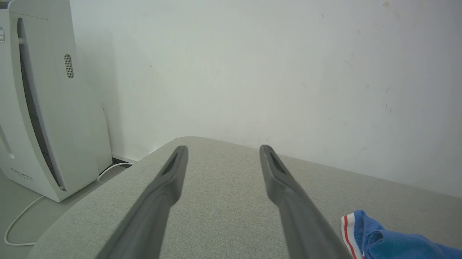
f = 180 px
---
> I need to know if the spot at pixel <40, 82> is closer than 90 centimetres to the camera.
Yes
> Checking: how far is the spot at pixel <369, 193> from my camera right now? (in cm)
40 centimetres
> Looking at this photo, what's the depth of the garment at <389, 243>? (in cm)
23 centimetres
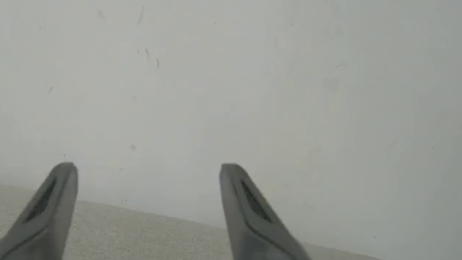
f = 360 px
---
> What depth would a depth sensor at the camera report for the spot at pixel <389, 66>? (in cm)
56 centimetres
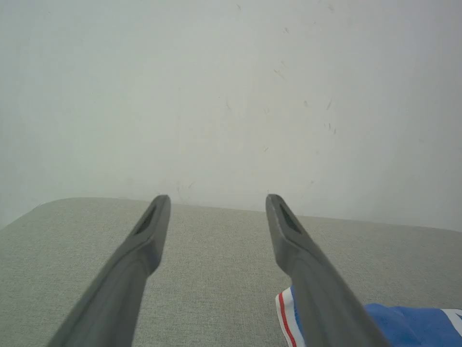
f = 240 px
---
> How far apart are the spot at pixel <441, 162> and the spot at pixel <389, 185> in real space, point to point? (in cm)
16 centimetres
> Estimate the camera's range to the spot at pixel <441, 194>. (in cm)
74 centimetres
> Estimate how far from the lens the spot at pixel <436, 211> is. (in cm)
76 centimetres
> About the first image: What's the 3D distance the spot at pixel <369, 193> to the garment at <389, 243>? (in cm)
19 centimetres
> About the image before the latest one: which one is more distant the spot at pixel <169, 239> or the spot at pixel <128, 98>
The spot at pixel <128, 98>
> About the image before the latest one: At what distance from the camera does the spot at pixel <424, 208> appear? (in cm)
65 centimetres
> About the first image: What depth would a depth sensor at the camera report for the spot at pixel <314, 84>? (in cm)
62 centimetres
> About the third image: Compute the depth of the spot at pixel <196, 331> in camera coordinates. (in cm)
25 centimetres
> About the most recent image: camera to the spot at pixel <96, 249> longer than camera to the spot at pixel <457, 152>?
No
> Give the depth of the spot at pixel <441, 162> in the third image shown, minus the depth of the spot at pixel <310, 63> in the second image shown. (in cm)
14 centimetres
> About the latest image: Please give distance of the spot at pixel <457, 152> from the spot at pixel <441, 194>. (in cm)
14 centimetres
